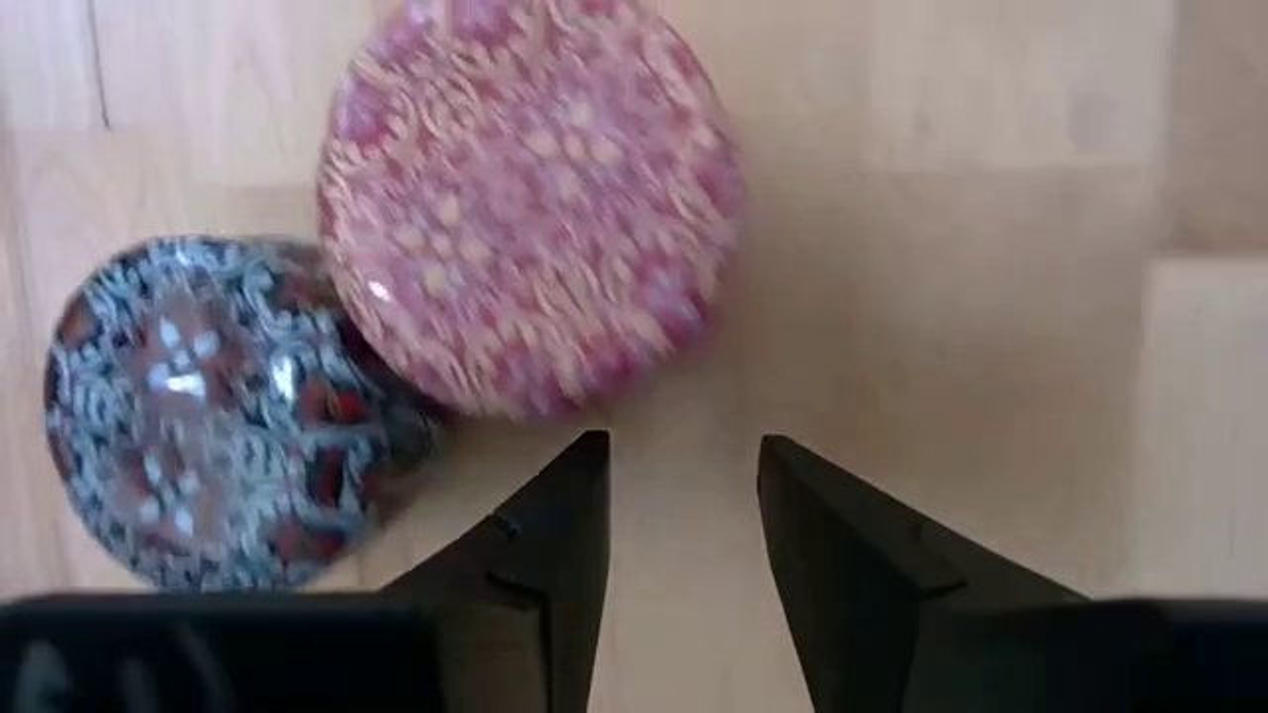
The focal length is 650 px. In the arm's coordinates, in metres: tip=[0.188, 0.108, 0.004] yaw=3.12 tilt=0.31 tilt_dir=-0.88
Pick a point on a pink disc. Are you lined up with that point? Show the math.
Pink disc: at (529, 199)
Spot straight below the gripper: (701, 440)
Error right in the picture ≈ -0.019 m
Error up in the picture ≈ 0.042 m
Picture right, in the arm's axes = (cos(yaw), sin(yaw)) = (cos(3.12), sin(3.12)) = (-1.000, 0.022)
Picture up, in the arm's axes = (-sin(yaw), cos(yaw)) = (-0.022, -1.000)
Move = error right × picture right + error up × picture up = -0.019 × (-1.000, 0.022) + 0.042 × (-0.022, -1.000) = (0.018, -0.042) m
Goal = tip + move = (0.188, 0.108) + (0.018, -0.042) = (0.206, 0.066) m
Distance to move = √(0.018² + (-0.042)²) = 0.046 m
Lined up (within 0.02 m)? 0.046 ≥ 0.02, so no
